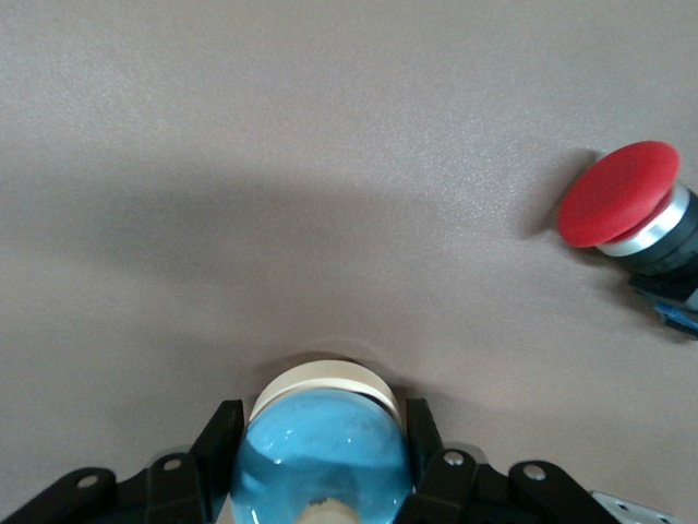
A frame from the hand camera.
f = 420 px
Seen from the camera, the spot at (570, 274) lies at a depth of 15.4 centimetres.
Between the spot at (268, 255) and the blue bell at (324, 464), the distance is 7.2 centimetres.
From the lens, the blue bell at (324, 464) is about 11.9 centimetres away.
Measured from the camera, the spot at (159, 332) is 15.8 centimetres away.
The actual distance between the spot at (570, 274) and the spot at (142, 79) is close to 16.7 centimetres.
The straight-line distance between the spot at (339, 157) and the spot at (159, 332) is 9.3 centimetres.
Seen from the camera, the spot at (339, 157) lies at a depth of 14.8 centimetres.
